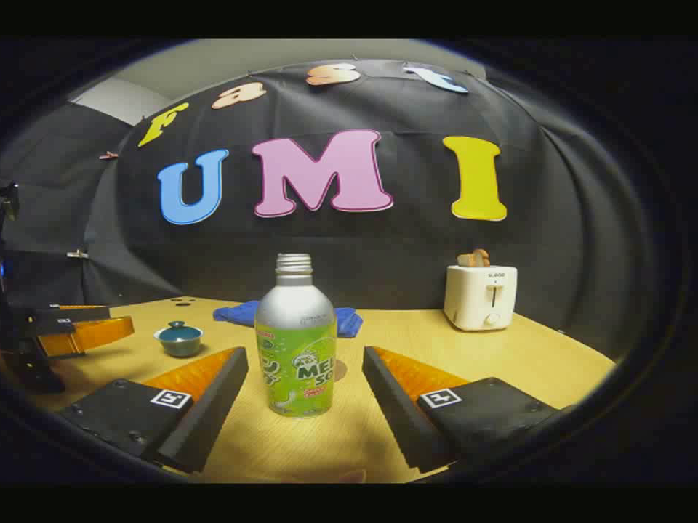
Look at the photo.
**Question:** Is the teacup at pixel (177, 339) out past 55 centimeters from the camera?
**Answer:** No.

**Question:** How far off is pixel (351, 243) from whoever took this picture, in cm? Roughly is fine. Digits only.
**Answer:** 58

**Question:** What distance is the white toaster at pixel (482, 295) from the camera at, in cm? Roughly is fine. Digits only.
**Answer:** 41

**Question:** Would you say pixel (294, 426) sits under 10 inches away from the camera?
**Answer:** Yes.

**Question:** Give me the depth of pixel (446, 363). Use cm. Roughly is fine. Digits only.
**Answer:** 30

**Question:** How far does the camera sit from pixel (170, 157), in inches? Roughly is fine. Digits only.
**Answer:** 19

